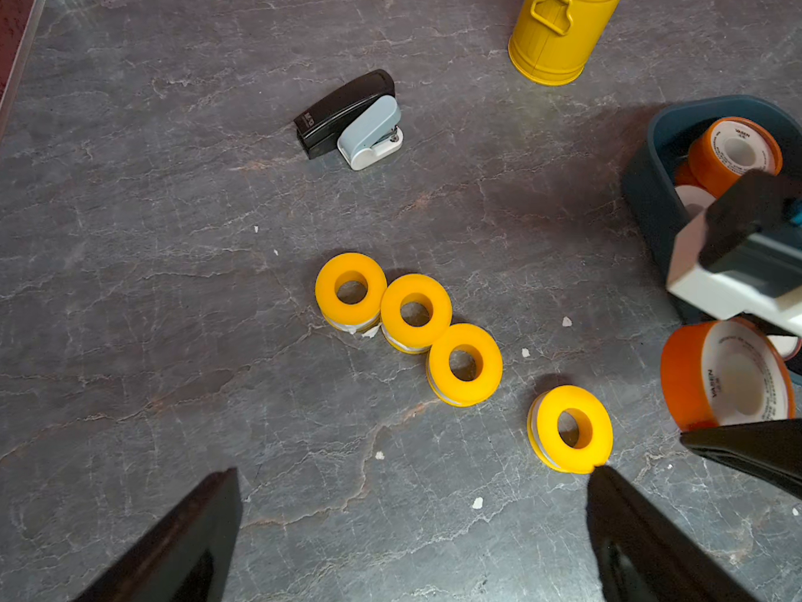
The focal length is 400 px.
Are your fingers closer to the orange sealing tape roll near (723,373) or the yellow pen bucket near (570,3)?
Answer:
The orange sealing tape roll.
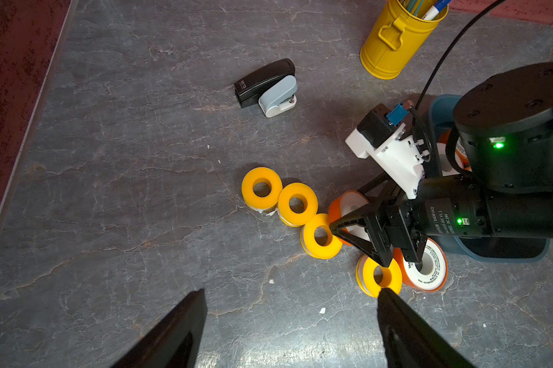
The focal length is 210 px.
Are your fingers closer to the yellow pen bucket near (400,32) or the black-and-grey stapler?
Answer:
The black-and-grey stapler.
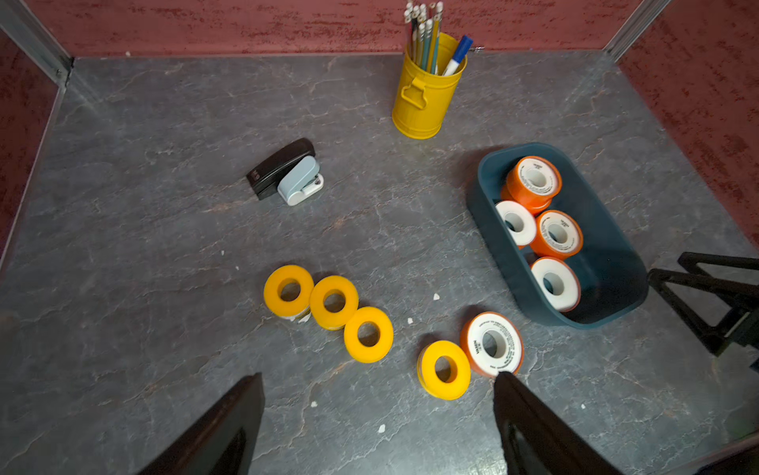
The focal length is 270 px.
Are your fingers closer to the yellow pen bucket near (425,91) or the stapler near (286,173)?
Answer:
The stapler.
